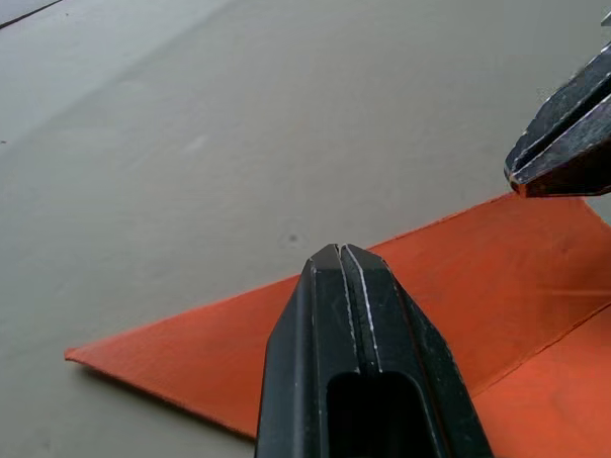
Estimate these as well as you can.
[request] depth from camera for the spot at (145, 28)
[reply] From the viewpoint of this photo, the spot at (145, 28) is 16.5 cm away.
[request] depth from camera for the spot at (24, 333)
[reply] From the viewpoint of this photo, the spot at (24, 333) is 9.0 cm away.
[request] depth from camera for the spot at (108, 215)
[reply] From the viewpoint of this photo, the spot at (108, 215) is 11.0 cm away.
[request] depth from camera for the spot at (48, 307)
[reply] From the viewpoint of this photo, the spot at (48, 307) is 9.3 cm away.
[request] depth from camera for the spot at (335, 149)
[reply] From the viewpoint of this photo, the spot at (335, 149) is 13.6 cm away.
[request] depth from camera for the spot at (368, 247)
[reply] From the viewpoint of this photo, the spot at (368, 247) is 11.3 cm away.
